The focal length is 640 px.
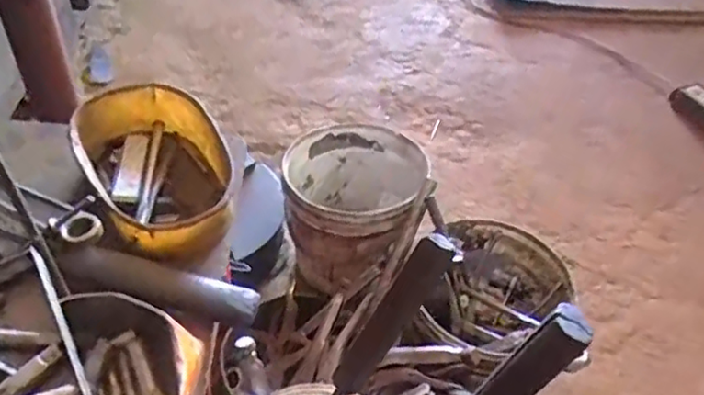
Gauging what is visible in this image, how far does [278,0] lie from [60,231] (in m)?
0.988

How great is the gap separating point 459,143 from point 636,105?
1.204ft

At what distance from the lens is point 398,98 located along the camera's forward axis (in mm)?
1166

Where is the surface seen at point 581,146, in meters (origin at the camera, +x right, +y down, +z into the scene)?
(0.430, -0.096, 1.202)

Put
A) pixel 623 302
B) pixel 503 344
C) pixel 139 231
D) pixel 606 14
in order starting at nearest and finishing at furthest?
pixel 139 231 → pixel 503 344 → pixel 623 302 → pixel 606 14

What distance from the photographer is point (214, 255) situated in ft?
1.824

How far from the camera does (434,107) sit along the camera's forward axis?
1.187 m

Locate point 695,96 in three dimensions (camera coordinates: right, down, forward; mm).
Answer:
(635, -186, 1187)

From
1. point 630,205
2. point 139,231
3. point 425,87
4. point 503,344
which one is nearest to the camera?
point 139,231

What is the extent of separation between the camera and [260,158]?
1097 millimetres

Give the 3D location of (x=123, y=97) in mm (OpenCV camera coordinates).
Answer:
(-220, -96, 619)

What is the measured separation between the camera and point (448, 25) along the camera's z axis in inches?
53.22

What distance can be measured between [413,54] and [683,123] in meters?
0.518

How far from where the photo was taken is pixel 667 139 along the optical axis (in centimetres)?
114.9

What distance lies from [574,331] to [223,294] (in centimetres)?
27.0

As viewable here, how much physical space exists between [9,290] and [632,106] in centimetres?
112.2

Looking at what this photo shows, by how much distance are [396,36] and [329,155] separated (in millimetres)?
527

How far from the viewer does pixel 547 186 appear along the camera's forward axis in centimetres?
111.8

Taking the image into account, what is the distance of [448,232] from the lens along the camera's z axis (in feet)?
2.575

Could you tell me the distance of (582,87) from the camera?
1.287m

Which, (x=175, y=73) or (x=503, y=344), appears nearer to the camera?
(x=503, y=344)

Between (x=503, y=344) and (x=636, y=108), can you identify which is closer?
(x=503, y=344)
